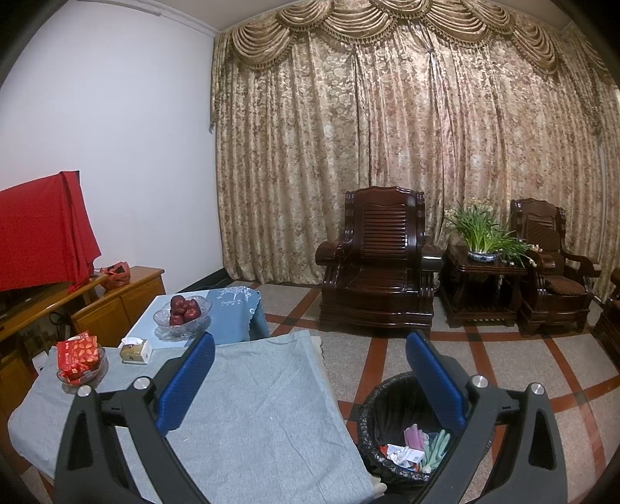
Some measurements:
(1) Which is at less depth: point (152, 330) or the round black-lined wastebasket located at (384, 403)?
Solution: round black-lined wastebasket located at (384, 403)
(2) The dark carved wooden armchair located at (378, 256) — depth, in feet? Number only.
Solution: 6.4
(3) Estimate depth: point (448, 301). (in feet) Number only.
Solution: 5.5
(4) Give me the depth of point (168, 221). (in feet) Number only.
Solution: 6.6
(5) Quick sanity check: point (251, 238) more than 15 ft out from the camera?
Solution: No
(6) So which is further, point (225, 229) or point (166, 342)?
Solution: point (225, 229)
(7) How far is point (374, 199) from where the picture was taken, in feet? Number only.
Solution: 6.5
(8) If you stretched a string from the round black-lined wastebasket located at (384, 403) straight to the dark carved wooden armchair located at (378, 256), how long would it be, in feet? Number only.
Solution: 5.0
